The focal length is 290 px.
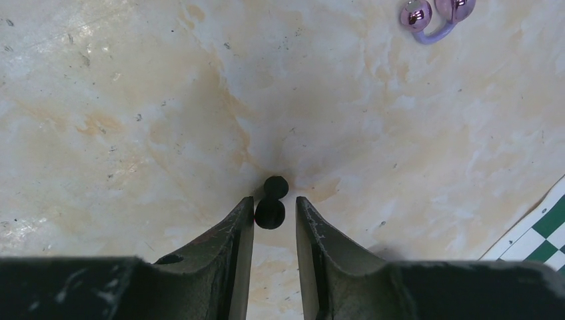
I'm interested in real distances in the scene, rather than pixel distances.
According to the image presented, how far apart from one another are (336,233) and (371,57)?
88 mm

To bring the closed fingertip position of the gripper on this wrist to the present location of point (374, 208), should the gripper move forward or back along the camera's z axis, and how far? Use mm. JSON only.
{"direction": "forward", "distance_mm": 35}

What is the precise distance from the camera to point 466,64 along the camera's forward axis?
153 millimetres

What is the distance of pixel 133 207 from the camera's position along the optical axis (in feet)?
0.45

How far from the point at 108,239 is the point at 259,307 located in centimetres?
10.9

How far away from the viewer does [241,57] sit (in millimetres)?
120

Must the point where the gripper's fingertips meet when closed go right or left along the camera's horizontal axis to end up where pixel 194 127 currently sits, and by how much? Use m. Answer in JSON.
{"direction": "left", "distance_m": 0.035}

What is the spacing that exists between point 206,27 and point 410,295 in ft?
0.37

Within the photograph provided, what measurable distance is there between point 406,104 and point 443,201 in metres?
0.09

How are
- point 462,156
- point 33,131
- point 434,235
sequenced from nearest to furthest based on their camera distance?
1. point 33,131
2. point 462,156
3. point 434,235

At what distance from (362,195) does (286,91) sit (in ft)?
0.27

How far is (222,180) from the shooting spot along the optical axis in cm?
14.4

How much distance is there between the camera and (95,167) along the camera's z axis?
12.4cm

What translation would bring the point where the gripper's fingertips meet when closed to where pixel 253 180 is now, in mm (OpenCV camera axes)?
(-11, -11, 0)

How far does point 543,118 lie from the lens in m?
0.19

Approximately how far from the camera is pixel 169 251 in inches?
6.10

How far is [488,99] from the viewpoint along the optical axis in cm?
16.9

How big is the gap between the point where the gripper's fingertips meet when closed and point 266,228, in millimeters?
18

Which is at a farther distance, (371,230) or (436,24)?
(371,230)

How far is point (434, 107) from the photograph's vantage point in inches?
6.30

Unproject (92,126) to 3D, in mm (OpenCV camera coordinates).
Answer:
(-78, -15, 116)

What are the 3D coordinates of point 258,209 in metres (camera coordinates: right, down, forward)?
(-0.013, 0.025, 0.153)

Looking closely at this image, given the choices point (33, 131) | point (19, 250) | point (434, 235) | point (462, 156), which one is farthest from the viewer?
point (434, 235)

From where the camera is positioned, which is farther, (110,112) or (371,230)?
(371,230)

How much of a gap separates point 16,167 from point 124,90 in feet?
0.18

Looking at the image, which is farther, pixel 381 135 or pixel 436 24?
pixel 381 135

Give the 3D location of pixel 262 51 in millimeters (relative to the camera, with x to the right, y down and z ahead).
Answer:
(-8, -47, 121)
